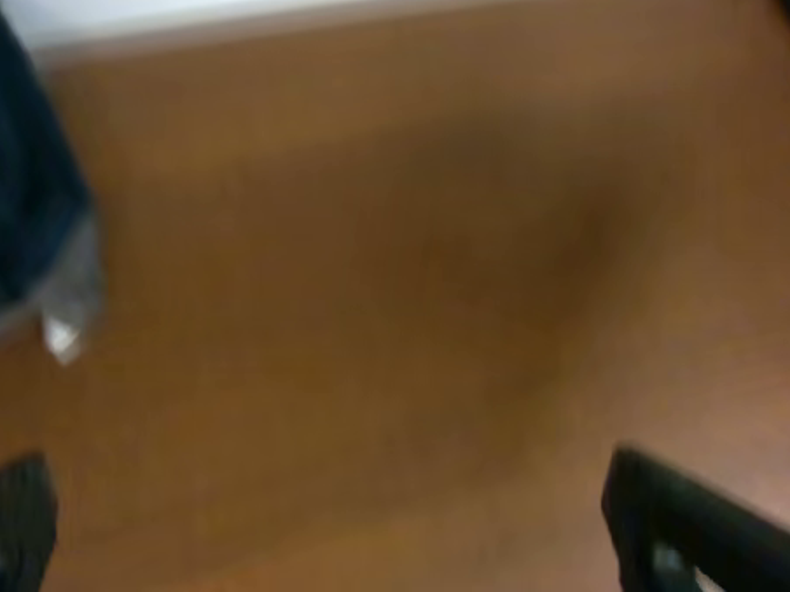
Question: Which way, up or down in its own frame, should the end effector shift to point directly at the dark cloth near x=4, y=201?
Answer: down

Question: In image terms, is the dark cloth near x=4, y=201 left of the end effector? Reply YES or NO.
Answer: YES

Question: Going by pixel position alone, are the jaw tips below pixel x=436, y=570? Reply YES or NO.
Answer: NO

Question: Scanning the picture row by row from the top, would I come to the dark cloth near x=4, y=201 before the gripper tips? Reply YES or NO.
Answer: YES

